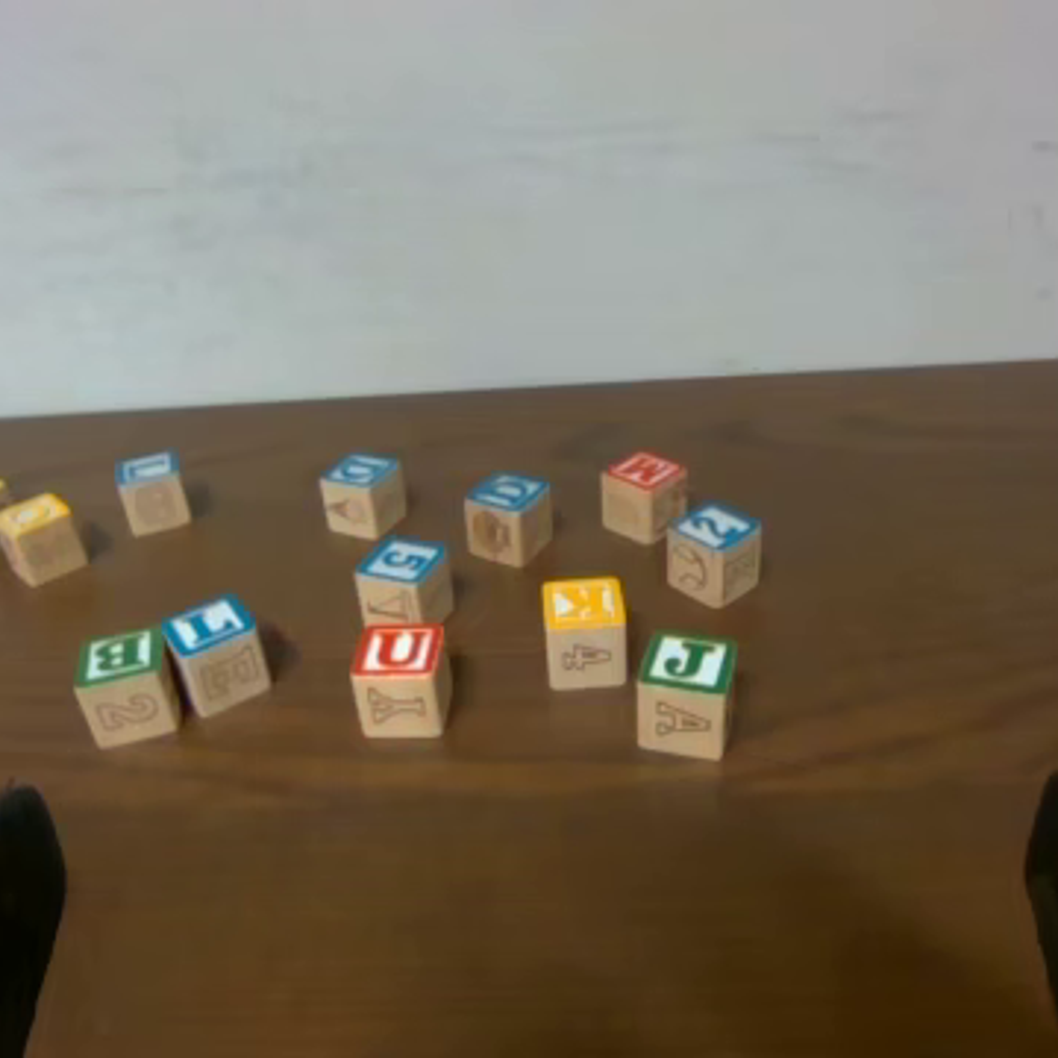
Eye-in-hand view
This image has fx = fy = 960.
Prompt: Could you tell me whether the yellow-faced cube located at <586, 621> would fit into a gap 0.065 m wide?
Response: yes

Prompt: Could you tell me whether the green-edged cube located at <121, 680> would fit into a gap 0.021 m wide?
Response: no

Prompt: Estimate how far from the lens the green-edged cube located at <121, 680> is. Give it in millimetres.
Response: Maybe 344 mm.

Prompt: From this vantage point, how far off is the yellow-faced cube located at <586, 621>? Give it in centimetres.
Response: 35.3 cm, roughly.

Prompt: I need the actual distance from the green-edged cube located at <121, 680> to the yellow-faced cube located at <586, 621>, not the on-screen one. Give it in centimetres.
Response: It's about 17.0 cm.

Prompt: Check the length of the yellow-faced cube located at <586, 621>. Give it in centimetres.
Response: 4.0 cm.

